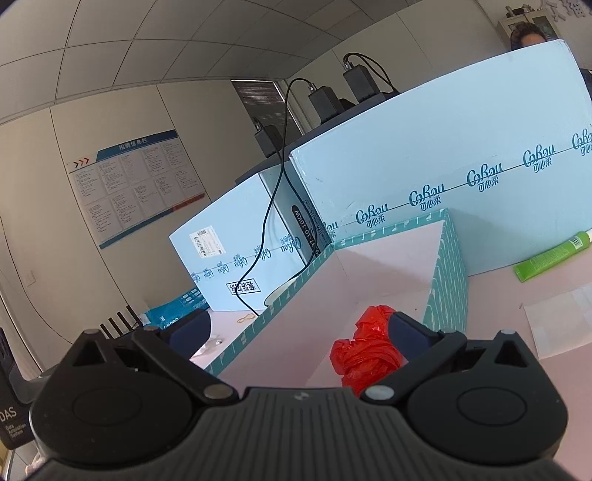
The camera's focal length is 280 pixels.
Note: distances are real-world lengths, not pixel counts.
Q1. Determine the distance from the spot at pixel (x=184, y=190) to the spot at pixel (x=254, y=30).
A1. 1.78 m

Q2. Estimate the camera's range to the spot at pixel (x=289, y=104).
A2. 3.88 m

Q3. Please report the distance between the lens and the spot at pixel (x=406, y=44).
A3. 2.76 m

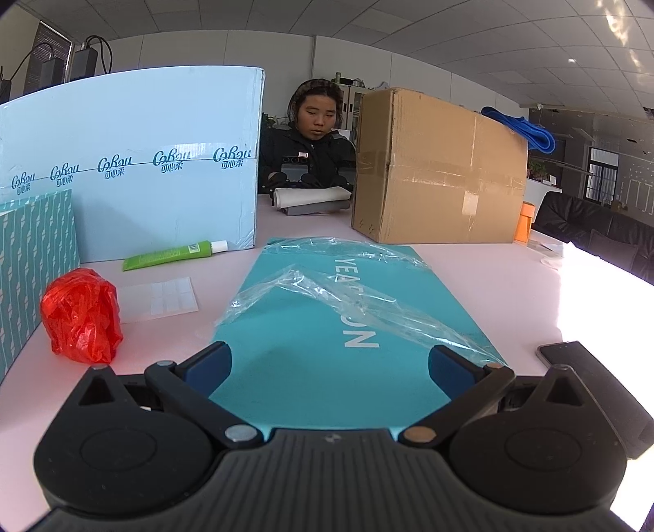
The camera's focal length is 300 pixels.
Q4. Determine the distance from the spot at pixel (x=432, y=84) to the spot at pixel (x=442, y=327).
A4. 4.87 m

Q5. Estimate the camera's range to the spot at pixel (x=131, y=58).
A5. 2.53 m

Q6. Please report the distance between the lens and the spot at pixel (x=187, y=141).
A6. 0.34 m

